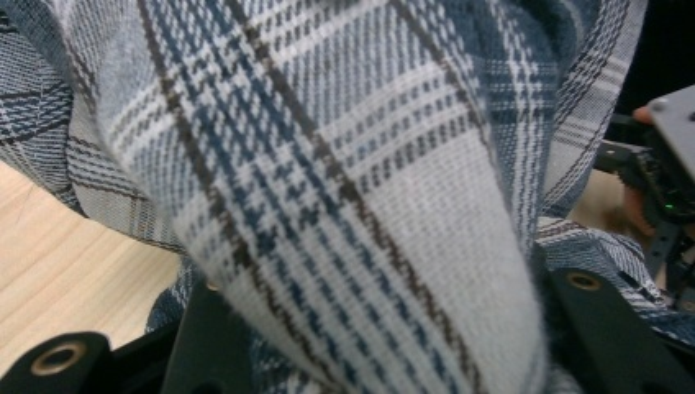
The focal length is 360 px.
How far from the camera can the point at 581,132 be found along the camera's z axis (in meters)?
0.11

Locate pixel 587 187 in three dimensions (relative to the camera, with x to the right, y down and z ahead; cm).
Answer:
(20.8, -0.8, 30.6)

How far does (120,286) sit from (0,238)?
71mm

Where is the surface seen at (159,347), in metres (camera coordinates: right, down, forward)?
(-0.041, 0.032, 0.077)

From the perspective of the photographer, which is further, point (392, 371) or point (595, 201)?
point (595, 201)

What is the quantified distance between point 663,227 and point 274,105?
25.6cm

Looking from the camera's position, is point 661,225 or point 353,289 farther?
point 661,225

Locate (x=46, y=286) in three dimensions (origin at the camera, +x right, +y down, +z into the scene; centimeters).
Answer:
(-16.2, 4.8, 19.0)

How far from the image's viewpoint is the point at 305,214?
2.18 inches

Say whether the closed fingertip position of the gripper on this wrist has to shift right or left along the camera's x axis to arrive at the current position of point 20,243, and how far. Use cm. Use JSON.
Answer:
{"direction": "left", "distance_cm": 19.2}

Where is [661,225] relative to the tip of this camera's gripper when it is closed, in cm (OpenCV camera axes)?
(18.0, 1.0, 10.0)

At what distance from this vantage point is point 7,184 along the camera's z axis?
21.0 cm

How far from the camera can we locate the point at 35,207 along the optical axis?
0.679ft

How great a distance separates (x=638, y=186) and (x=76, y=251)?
0.35 m

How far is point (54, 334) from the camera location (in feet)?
0.59

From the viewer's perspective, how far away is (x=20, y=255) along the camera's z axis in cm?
19.4

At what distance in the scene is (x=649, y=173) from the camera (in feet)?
0.72

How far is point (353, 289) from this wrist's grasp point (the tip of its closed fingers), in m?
0.06

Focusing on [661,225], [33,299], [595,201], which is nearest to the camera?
[33,299]

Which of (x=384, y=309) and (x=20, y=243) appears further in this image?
(x=20, y=243)

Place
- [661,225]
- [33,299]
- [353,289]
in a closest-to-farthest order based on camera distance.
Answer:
[353,289] < [33,299] < [661,225]

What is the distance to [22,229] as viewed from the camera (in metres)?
0.20

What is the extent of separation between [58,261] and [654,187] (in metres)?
0.35

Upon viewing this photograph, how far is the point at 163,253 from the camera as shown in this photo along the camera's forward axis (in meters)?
0.21

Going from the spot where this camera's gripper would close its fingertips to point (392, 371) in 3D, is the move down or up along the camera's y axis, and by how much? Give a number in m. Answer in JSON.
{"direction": "down", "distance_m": 0.020}

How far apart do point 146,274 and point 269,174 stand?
0.609ft

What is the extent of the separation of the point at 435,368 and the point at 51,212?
24.2 cm
